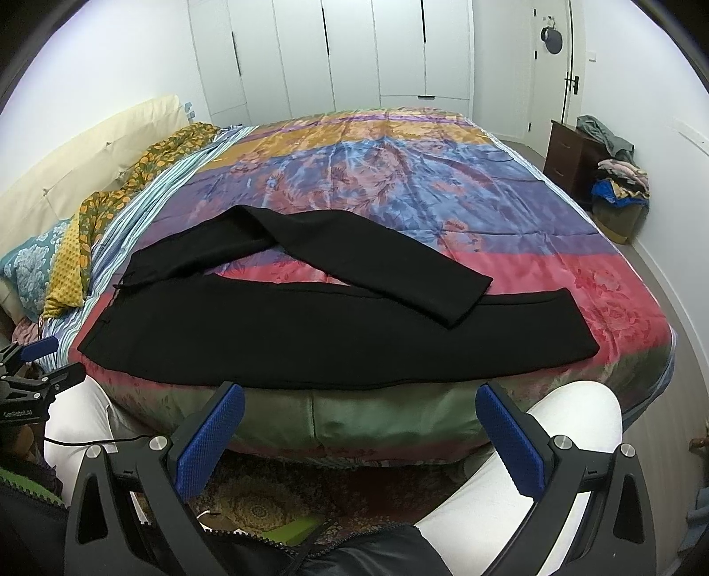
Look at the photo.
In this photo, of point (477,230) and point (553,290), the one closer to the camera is point (553,290).
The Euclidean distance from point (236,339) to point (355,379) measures 178 mm.
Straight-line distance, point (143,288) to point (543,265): 801 mm.
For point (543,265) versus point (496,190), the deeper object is point (496,190).
